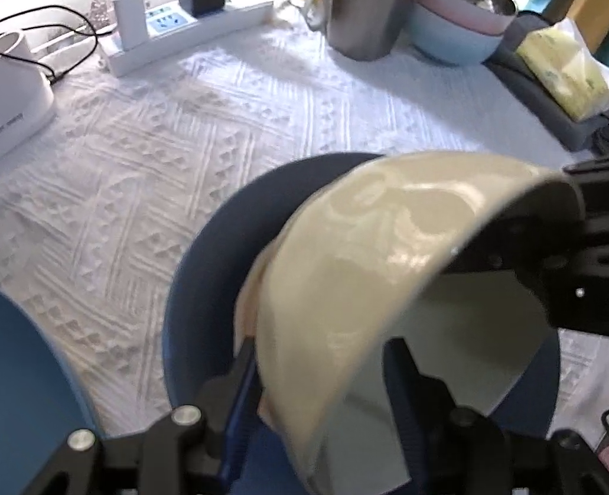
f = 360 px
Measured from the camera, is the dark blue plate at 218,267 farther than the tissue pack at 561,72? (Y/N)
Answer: N
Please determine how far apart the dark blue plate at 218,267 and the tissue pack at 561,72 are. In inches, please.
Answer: 17.1 inches
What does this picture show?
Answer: Black robotic grippers hold a tilted cream-colored bowl over a dark blue dish on a table with a patterned white cloth, with a power strip, a metal cup and other bowls around it.
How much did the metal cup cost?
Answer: The photo can't show what the metal cup cost, so I can't tell.
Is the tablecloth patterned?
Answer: Yes, it is.
